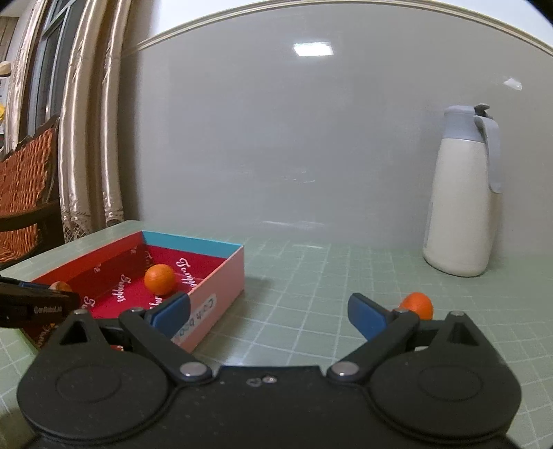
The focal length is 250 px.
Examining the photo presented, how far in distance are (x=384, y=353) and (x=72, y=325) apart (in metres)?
0.102

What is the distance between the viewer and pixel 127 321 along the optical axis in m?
0.075

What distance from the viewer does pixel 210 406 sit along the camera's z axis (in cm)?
4.4

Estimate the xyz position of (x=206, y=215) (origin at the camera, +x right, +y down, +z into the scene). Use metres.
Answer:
(-0.155, -0.047, 0.611)

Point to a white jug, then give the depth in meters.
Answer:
[461, 204], 0.298 meters

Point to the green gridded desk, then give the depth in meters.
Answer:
(311,276), 0.349 meters

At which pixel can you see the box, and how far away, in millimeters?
(221,276), 247 millimeters

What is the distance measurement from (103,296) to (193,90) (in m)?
0.509

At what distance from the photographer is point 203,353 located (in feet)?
0.670

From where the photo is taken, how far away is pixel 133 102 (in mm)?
610

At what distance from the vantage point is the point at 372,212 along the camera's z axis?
18.63 inches

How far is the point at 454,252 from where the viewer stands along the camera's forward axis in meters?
0.319

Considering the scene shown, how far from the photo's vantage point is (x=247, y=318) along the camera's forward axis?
25.9cm

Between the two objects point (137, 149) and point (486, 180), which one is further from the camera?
point (137, 149)

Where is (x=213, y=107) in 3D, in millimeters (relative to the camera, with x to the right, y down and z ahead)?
(-130, -293, 533)

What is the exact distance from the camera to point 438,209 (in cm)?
34.0

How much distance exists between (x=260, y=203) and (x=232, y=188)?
0.253 feet

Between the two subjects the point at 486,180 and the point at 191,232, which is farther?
the point at 191,232

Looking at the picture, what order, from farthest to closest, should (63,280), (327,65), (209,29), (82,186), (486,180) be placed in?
(82,186), (209,29), (327,65), (486,180), (63,280)

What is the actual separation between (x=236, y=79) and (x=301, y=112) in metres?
0.172
